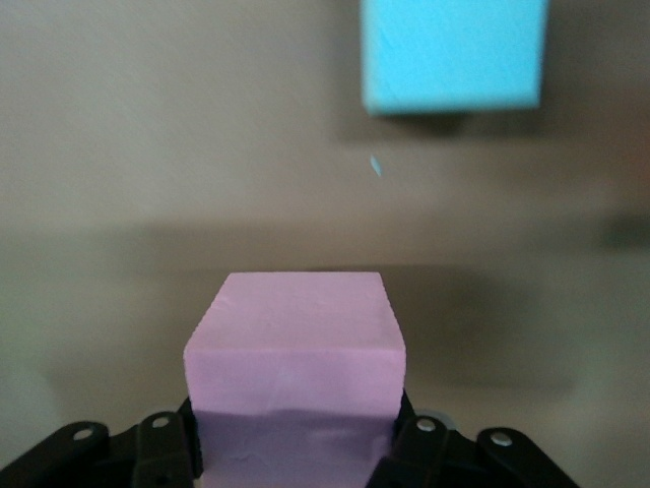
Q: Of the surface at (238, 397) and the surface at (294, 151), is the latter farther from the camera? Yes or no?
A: yes
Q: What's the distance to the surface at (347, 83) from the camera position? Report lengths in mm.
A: 194 millimeters
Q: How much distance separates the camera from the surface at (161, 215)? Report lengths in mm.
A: 221 millimeters
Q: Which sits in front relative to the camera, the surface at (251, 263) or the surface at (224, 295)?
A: the surface at (224, 295)
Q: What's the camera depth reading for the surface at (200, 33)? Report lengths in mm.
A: 189 millimeters
